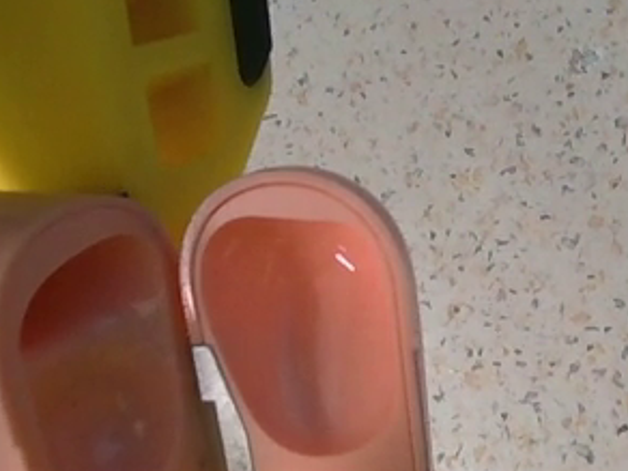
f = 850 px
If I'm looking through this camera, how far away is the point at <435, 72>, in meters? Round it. 0.25 m
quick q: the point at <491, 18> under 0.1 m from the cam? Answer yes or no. no
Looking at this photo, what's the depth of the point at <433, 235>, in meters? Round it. 0.25 m
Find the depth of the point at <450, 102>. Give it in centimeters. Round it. 25 cm
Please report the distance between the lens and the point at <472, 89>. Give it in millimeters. 244 mm
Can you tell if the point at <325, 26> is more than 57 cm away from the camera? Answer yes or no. no
